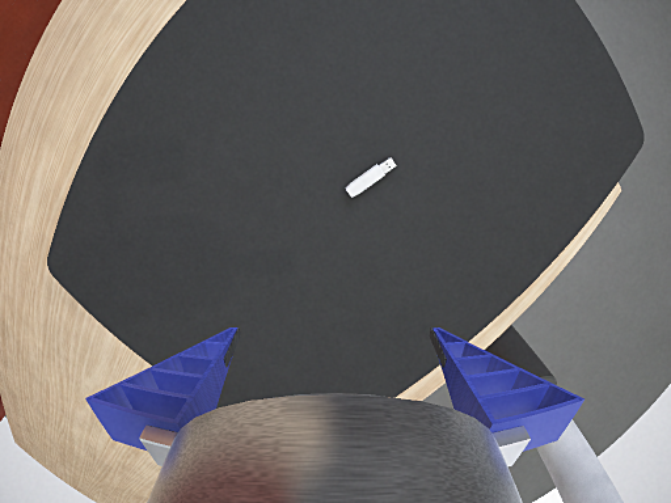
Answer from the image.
Q: how far between the plug @ (370, 177) and the point at (595, 248)
A: 1.490 m
Q: Work out how far the plug @ (370, 177) is from the camera's viewpoint.
A: 0.237 m
Q: Which has the lower depth value, the point at (587, 375) or the point at (357, 22)?
A: the point at (357, 22)
Q: Need the farther of the point at (326, 218) and the point at (595, 248) from the camera.
A: the point at (595, 248)
Q: Tell me if the point at (253, 46) is beyond 0.1 m from the camera. Return a boolean.
A: true
Q: Of the point at (534, 380) and the point at (45, 389), which has the smaller depth?
A: the point at (534, 380)
Q: What's the length of the vector from the point at (357, 22) to the point at (326, 218)?
A: 0.170 m
